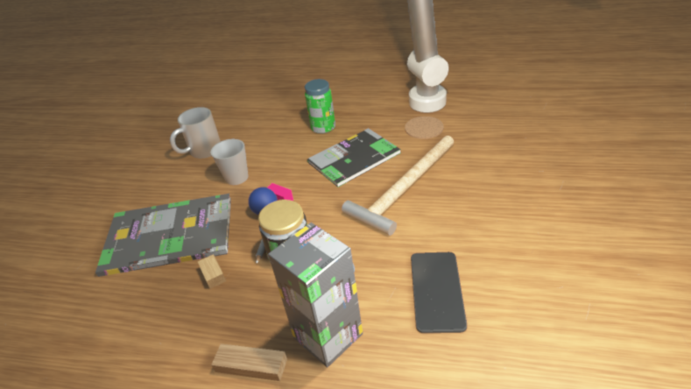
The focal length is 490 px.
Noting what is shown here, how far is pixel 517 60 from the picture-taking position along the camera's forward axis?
1.359 meters

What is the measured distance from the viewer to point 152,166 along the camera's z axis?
1156 mm

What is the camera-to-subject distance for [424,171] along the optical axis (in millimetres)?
1014

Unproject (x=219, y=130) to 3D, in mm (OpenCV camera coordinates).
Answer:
(-320, -163, 1246)

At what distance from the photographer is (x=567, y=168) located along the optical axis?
0.991 metres

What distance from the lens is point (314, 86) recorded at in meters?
1.120

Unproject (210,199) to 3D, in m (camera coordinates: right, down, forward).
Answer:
(-0.279, 0.010, 1.018)

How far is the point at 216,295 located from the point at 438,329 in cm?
37.4

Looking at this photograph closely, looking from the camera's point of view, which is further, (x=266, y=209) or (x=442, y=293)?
(x=266, y=209)

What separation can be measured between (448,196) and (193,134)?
58.5cm

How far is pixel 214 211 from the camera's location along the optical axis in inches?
38.87

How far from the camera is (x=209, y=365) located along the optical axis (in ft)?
2.419

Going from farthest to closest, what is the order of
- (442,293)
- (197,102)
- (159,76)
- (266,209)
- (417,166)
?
(159,76)
(197,102)
(417,166)
(266,209)
(442,293)

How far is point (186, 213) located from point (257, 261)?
216 mm

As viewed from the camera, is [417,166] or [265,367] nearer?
[265,367]

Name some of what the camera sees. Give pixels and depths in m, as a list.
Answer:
- book (166, 235): 0.949 m
- mug (196, 133): 1.113 m
- ball (261, 199): 0.942 m
- hammer (395, 192): 0.957 m

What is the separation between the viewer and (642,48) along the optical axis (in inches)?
52.45

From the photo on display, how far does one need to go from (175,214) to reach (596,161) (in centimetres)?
85.9
